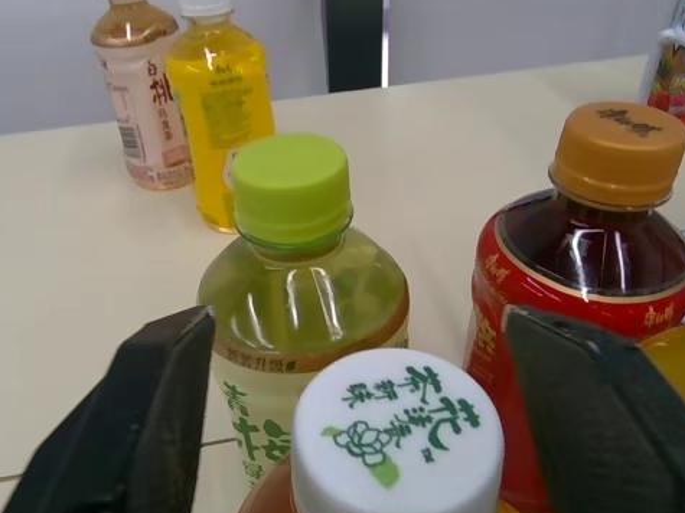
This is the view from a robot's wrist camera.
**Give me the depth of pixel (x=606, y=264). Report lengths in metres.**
0.154 m

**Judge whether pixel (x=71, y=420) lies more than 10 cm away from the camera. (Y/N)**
N

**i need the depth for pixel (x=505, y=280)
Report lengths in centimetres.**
16.6 cm

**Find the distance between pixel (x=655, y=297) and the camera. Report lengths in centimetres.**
15.0 cm

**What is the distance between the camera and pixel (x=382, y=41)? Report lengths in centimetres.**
72.8 cm

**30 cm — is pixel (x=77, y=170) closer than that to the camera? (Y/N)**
N

